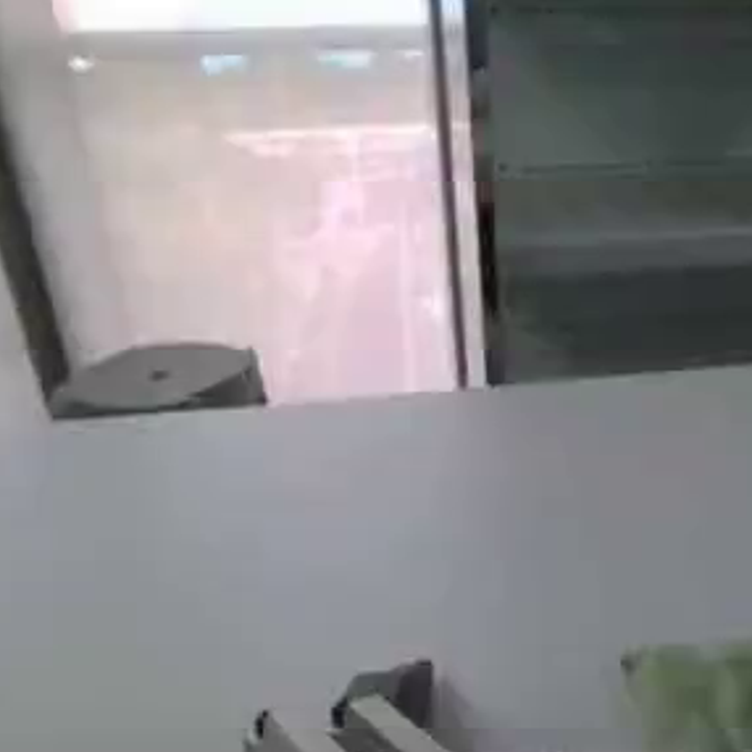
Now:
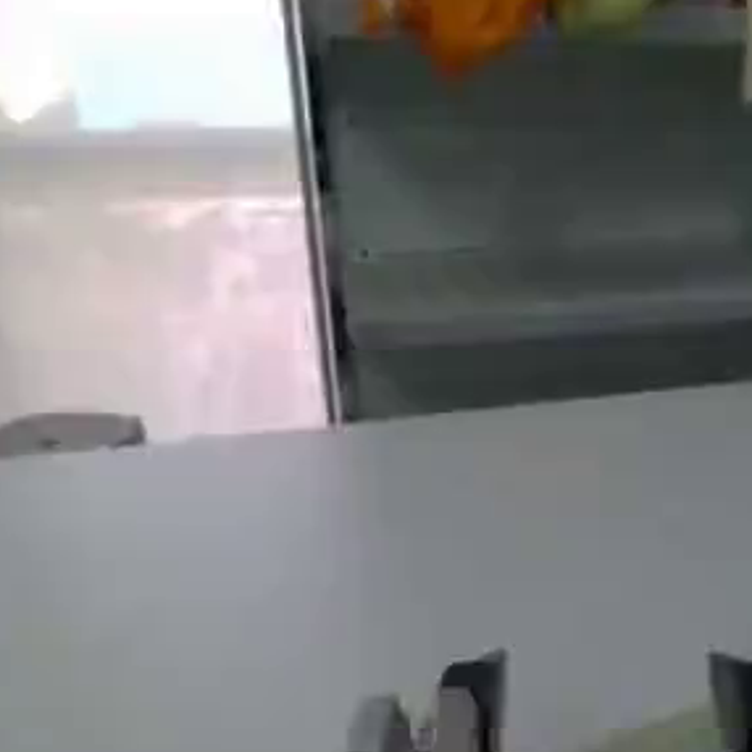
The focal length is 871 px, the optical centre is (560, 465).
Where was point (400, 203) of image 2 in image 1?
[550, 109]
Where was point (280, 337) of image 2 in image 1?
[406, 264]
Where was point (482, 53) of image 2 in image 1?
out of view
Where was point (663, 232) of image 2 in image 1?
out of view
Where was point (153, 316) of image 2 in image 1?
[273, 237]
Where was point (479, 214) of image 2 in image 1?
[640, 122]
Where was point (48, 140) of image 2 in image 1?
[164, 37]
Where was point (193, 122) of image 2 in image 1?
[319, 15]
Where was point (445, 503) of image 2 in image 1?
[724, 525]
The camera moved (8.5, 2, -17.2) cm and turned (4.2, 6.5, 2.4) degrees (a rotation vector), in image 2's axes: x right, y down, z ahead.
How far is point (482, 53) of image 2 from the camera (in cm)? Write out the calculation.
Same point in image 1: out of view, so can't triangulate
Estimated depth ~ 99.3 cm
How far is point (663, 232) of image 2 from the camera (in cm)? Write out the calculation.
Same point in image 1: out of view, so can't triangulate
Estimated depth ~ 154.3 cm
